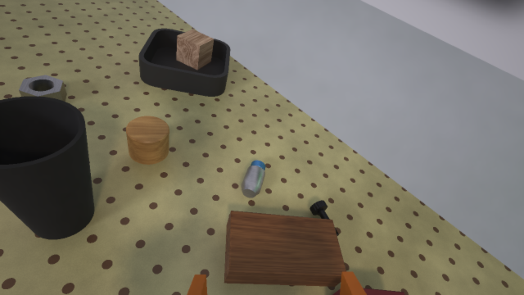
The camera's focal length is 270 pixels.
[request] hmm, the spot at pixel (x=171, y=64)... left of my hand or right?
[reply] Left, judging by the image.
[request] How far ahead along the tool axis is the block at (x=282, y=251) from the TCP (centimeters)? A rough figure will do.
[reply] Looks like 9 centimeters.
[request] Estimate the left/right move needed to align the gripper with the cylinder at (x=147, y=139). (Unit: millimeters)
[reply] For the cylinder at (x=147, y=139): 120 millimeters to the left.
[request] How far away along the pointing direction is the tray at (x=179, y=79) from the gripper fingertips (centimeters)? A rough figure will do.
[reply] 30 centimeters or so.
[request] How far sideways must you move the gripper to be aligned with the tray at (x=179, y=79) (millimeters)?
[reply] 118 millimeters to the left, approximately.
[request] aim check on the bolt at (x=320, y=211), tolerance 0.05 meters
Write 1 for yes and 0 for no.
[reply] 0
